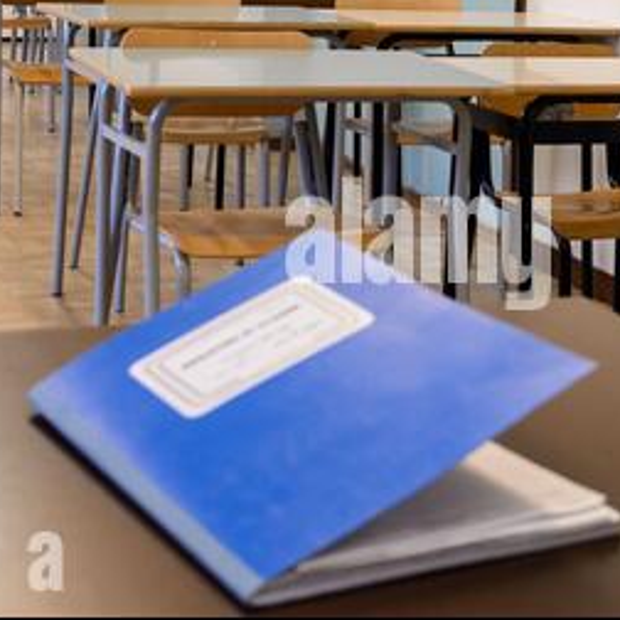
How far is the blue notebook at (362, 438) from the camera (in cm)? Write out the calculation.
Opposite edges: (87, 461), (586, 358)
Actual size ≈ 28.2 cm
Size in pixels = √((586 − 87)² + (461 − 358)²) = 510 px
Focal length ≈ 1770 px
Distance = focal length × actual size / size in pixels = 1770 × 28.2 / 510 = 97.9 cm
